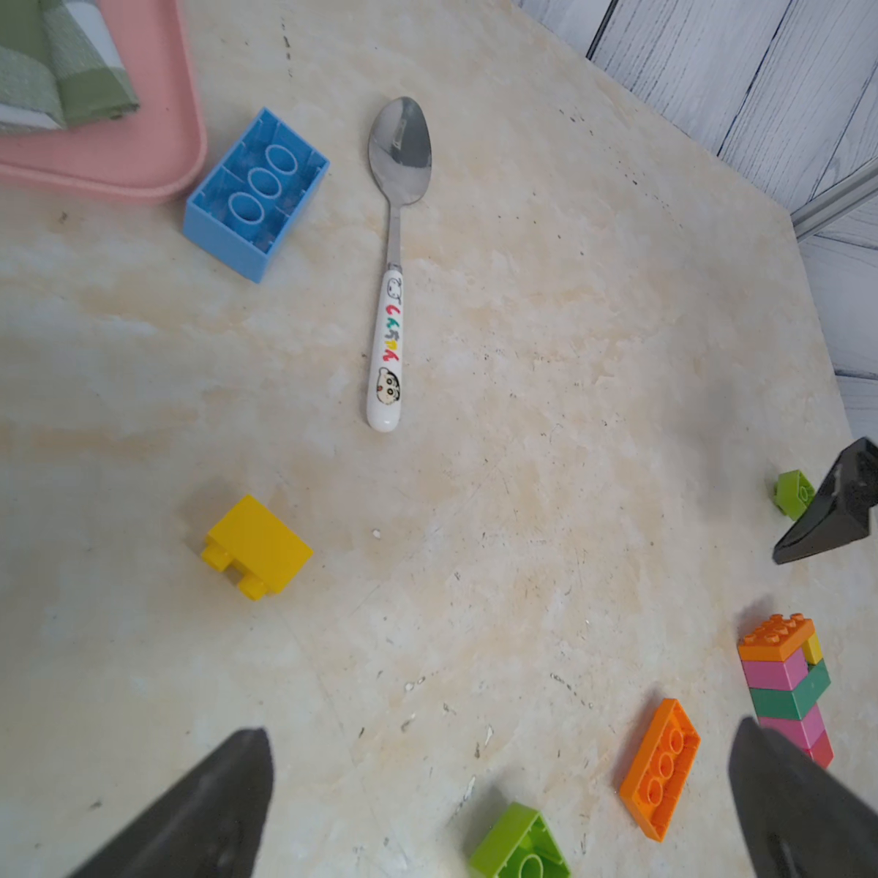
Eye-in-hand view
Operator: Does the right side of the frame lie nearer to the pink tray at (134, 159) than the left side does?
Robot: No.
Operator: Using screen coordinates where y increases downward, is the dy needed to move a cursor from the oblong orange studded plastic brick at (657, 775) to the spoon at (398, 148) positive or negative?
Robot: Negative.
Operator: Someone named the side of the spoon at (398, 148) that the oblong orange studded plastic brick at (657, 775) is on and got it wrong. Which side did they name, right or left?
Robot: Left.
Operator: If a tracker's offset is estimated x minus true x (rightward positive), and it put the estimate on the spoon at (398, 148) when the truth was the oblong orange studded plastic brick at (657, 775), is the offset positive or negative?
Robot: Negative.
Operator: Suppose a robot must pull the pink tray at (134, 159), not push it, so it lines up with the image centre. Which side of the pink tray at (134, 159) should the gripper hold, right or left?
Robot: Right.
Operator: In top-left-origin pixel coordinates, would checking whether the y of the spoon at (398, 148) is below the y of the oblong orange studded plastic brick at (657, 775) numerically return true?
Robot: Yes.
